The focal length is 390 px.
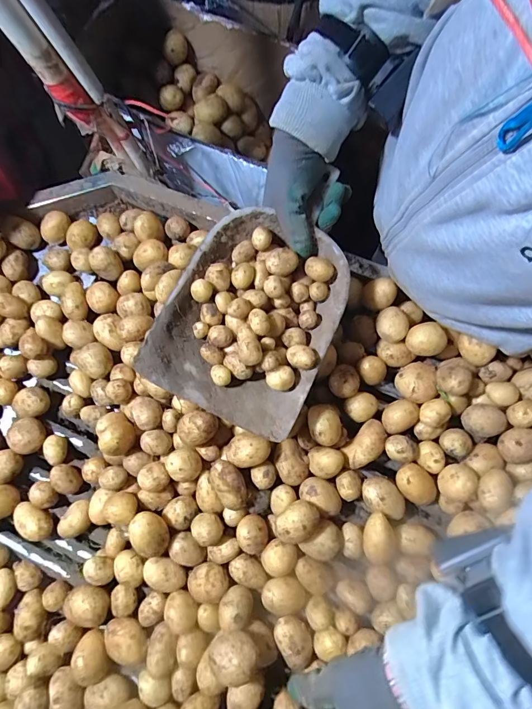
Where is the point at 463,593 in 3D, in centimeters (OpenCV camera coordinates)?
(17.1, 20.8, 33.9)

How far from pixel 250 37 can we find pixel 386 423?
0.70 metres

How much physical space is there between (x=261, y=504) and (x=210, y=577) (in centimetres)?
10.3

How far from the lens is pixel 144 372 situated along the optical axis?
429mm

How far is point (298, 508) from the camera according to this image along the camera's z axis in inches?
17.86

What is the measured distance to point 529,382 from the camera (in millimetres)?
473

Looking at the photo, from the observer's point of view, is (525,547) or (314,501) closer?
(525,547)

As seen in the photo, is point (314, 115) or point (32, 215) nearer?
point (314, 115)

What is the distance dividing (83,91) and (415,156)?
1.332ft

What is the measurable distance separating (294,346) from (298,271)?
0.325 ft

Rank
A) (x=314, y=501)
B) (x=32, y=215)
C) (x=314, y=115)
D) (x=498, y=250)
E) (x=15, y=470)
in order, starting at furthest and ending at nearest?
1. (x=32, y=215)
2. (x=15, y=470)
3. (x=314, y=501)
4. (x=314, y=115)
5. (x=498, y=250)

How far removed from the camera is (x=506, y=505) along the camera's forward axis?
440mm

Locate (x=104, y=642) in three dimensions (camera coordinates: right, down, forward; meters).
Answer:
(-0.195, 0.348, 0.472)

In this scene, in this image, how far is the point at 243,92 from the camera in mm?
757

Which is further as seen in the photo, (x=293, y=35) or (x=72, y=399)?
(x=293, y=35)

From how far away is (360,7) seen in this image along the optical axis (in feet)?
1.19

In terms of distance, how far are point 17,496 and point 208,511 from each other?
0.871 feet

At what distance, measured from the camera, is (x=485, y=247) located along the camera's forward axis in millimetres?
281

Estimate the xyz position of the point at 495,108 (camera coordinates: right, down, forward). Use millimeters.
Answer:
(136, -146, 231)

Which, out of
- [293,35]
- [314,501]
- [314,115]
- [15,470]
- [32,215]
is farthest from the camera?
[293,35]

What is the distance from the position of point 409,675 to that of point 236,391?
0.30 meters

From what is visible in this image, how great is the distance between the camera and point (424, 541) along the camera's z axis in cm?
46.6

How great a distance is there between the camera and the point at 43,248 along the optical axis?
641mm
